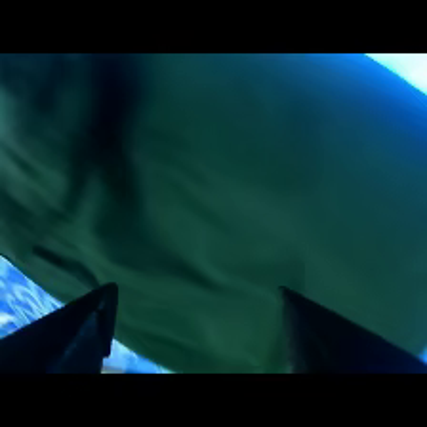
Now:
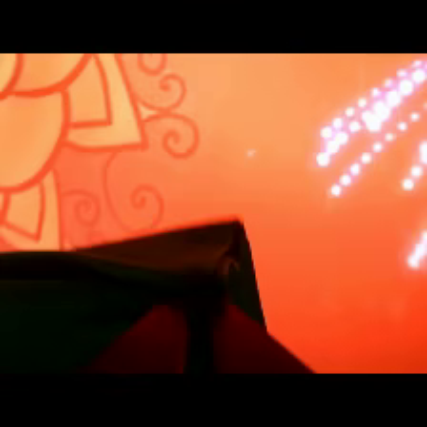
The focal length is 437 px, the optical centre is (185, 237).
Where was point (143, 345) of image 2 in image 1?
on the gripper
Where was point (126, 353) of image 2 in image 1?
on the gripper
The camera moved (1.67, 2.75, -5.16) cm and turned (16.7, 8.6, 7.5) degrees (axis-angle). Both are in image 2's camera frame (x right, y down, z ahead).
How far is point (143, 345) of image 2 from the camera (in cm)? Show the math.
In image 1: it moves with the camera, so can't triangulate
Estimated depth ≈ 11.0 cm
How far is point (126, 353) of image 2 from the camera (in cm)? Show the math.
In image 1: it moves with the camera, so can't triangulate
Estimated depth ≈ 10.6 cm
